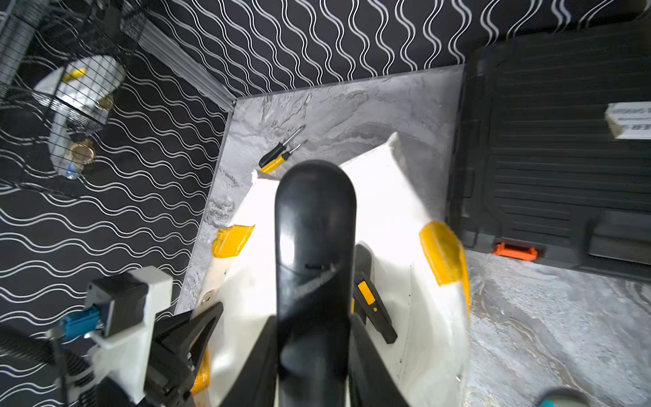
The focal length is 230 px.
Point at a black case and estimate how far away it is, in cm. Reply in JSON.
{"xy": [550, 185], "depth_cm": 26.3}
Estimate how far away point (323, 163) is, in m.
0.081
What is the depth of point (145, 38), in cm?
53.9
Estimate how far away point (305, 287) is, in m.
0.078
